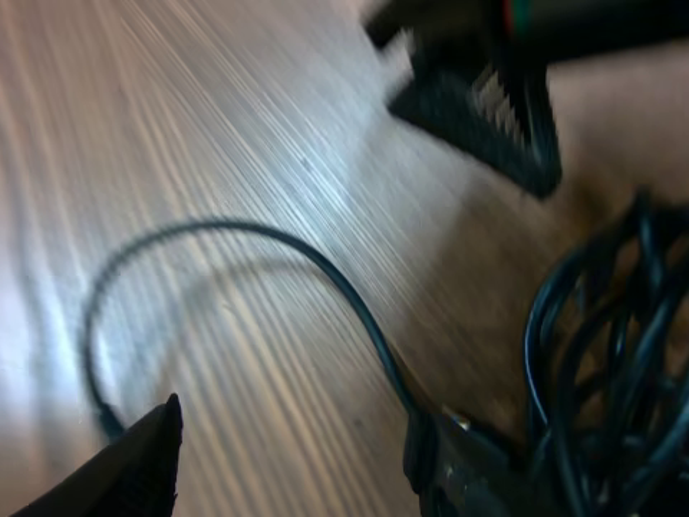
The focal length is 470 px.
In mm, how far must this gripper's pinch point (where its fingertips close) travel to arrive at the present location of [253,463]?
127

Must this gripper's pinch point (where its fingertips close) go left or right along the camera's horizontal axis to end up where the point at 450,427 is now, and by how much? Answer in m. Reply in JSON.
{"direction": "right", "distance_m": 0.028}

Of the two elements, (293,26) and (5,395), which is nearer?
(5,395)

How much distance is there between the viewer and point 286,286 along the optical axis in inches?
9.00

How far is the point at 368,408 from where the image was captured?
8.12 inches

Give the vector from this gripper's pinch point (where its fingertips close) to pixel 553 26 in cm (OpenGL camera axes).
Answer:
(5.7, 8.8, -1.6)

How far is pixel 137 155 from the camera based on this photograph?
0.871 ft

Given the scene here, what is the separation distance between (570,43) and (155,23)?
11.04 inches

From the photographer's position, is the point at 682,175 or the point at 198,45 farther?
the point at 198,45

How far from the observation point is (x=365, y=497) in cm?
19.5

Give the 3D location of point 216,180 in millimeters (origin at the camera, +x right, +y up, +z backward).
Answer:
(-72, 44, -253)

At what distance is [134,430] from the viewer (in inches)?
2.98

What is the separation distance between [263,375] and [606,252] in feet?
0.518

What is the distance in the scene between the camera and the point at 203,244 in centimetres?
24.1

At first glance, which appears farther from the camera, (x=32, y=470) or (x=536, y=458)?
(x=32, y=470)

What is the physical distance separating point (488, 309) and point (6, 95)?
335mm

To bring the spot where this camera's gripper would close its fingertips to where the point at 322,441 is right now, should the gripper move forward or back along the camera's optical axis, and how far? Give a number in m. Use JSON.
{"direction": "forward", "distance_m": 0.109}

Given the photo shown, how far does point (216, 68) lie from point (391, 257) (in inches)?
6.42

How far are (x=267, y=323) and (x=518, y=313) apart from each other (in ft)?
0.376

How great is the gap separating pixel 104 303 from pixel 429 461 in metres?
0.207

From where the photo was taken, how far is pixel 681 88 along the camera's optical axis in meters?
0.240

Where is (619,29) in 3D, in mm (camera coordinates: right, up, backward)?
(58, 49, -104)

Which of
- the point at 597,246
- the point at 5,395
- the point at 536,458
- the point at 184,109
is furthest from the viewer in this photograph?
the point at 184,109

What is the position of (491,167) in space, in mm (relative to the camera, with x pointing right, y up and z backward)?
(54, 34, -177)

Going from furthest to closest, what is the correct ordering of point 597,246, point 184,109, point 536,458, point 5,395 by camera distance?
point 184,109 → point 5,395 → point 597,246 → point 536,458

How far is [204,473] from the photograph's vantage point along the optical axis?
0.204 meters

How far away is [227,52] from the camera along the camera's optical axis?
0.927ft
